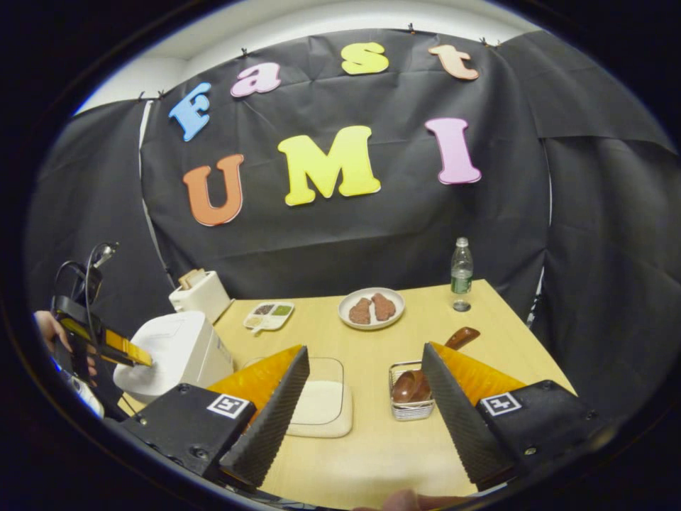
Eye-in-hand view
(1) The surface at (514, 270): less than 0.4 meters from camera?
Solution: no
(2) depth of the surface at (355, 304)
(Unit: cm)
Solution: 69.1
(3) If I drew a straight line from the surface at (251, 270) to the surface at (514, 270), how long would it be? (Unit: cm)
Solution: 110.1
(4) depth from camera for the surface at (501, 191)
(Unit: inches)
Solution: 26.8
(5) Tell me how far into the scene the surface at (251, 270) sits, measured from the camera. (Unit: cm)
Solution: 88.6
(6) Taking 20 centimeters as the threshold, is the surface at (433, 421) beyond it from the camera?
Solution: yes
